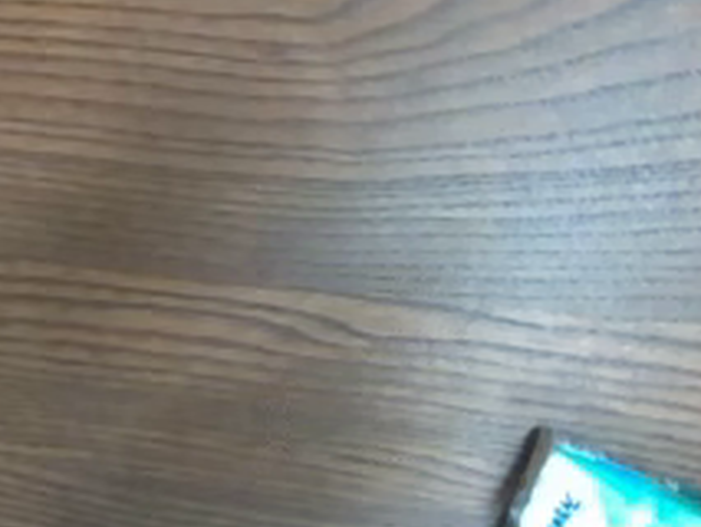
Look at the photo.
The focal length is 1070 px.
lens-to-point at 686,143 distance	0.383 m.
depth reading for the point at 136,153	0.382 m.
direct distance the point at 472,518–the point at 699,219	0.131 m.
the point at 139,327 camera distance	0.382 m.
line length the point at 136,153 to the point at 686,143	0.194 m.
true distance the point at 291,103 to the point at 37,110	0.093 m.
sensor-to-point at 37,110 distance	0.382 m.
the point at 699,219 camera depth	0.383 m.
